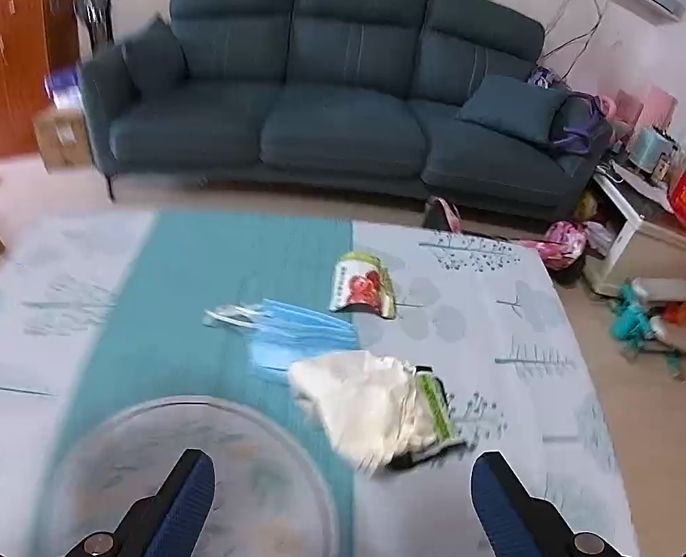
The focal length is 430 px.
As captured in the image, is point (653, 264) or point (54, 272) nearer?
point (54, 272)

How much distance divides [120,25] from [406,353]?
2.759m

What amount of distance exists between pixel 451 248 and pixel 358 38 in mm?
1801

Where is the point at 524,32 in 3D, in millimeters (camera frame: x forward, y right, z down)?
(1857, 961, -1384)

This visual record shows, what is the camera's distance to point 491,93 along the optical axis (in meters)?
1.847

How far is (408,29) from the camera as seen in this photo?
6.190 ft

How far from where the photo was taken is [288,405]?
36.0 centimetres

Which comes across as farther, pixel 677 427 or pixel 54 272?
pixel 677 427

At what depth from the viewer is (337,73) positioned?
2.004m

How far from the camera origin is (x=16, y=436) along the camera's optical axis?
28.7cm

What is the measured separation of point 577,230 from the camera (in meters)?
1.725

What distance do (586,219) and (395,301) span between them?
1978 mm

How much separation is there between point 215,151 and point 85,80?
70.2 cm

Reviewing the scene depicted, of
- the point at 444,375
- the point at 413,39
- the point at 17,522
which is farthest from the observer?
the point at 413,39

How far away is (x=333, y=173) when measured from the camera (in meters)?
1.743

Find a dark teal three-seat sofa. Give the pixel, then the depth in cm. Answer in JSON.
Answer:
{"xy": [324, 93], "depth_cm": 188.1}

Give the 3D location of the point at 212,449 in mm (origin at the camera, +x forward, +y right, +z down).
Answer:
(319, -110, 140)

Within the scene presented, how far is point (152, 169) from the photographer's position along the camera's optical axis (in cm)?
167.4
